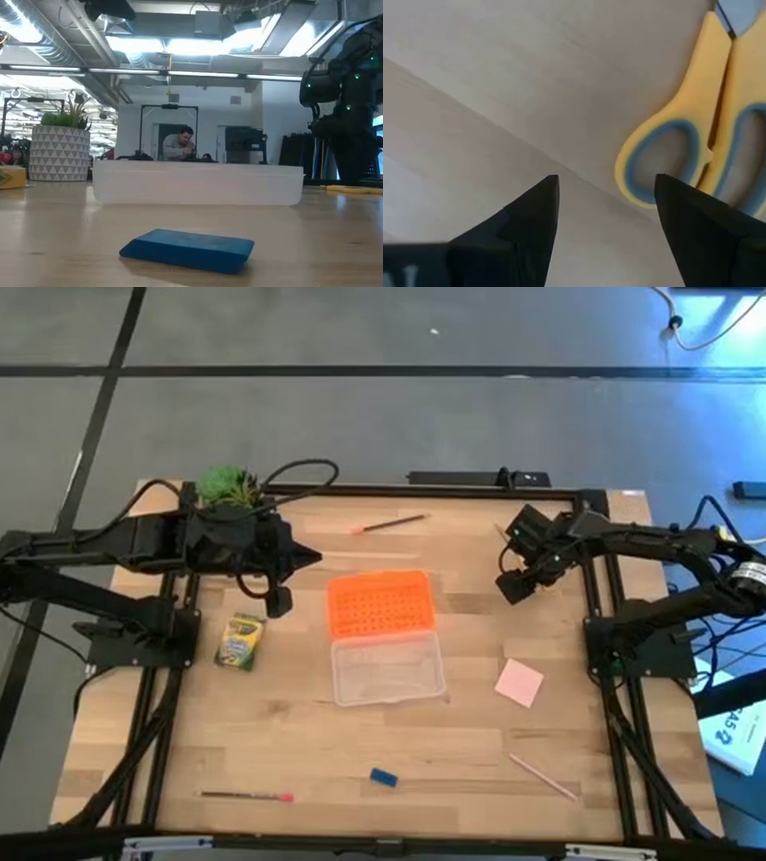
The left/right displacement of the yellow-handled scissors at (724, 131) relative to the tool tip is 51 mm to the right.
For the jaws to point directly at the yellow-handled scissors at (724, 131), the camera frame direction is up.
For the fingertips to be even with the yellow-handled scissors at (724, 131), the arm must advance 14 mm.
